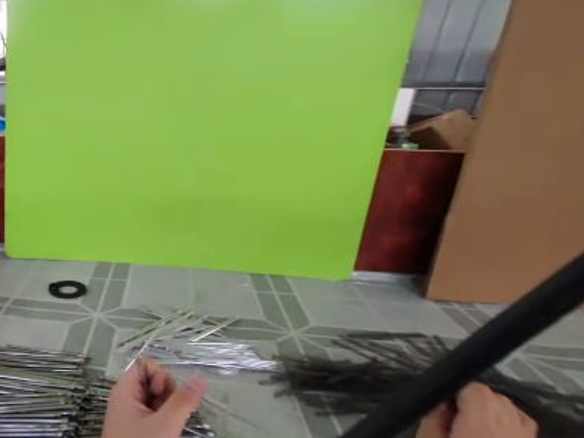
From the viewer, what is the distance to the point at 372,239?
0.974 m

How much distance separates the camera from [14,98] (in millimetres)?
662

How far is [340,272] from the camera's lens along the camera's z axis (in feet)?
3.077

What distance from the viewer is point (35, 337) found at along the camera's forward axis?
0.547m

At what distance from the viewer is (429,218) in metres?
0.972

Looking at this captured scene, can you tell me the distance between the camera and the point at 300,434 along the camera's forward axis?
521 millimetres

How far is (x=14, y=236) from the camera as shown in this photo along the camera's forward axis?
0.742 metres

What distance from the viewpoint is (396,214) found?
3.111 feet

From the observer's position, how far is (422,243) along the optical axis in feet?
3.339
